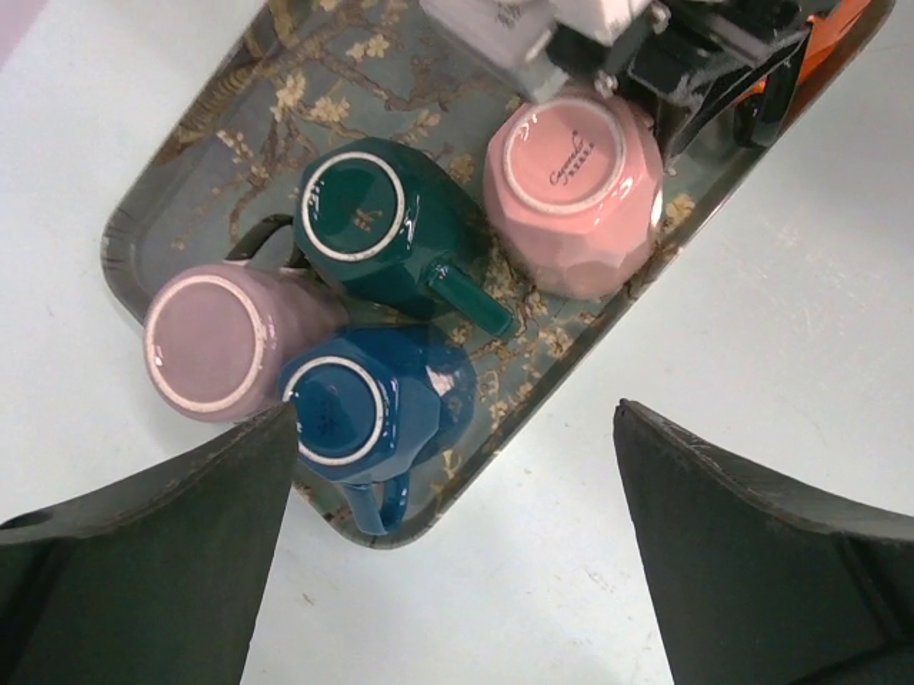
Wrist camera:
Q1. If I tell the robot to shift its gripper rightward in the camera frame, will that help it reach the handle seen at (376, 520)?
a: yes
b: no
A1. b: no

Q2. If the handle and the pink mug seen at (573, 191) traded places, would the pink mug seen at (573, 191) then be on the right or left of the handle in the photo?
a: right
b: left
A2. b: left

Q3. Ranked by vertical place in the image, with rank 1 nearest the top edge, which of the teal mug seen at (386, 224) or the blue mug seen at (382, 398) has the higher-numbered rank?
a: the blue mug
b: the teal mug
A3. a: the blue mug

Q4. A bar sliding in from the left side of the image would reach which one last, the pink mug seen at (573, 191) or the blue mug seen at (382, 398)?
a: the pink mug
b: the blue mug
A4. a: the pink mug

